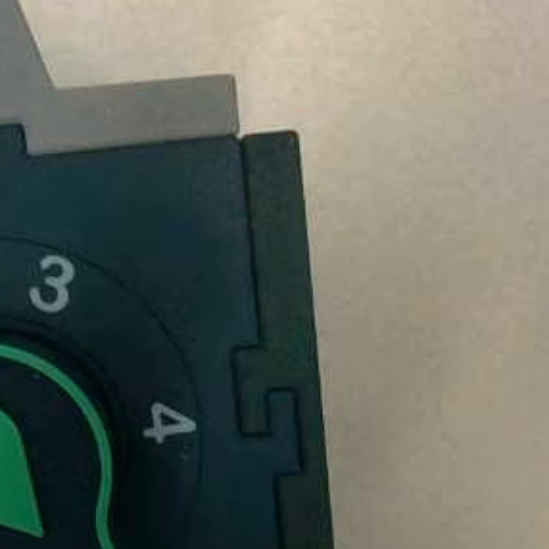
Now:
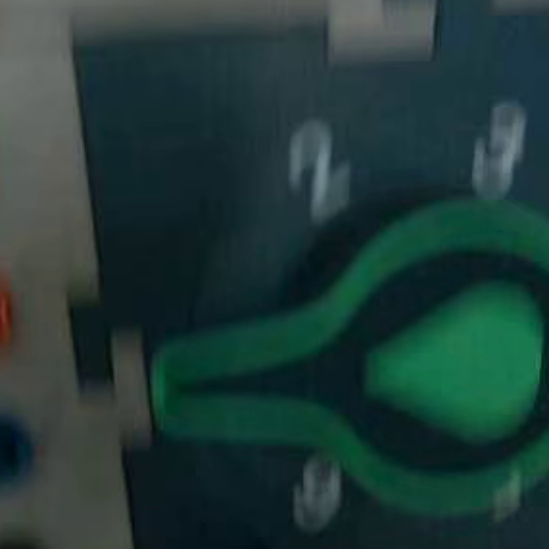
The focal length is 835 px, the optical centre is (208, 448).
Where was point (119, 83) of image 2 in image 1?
out of view
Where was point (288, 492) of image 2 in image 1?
out of view
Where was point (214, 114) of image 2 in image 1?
out of view
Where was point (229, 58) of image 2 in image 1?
out of view
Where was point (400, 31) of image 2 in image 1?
out of view
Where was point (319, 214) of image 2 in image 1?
out of view
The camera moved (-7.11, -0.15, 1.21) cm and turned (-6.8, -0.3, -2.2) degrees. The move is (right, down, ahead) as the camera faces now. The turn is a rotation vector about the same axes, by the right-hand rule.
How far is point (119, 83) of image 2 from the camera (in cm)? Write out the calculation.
Same point in image 1: out of view, so can't triangulate
Estimated depth ~ 12.4 cm
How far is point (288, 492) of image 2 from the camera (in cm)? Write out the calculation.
Same point in image 1: out of view, so can't triangulate
Estimated depth ~ 14.8 cm
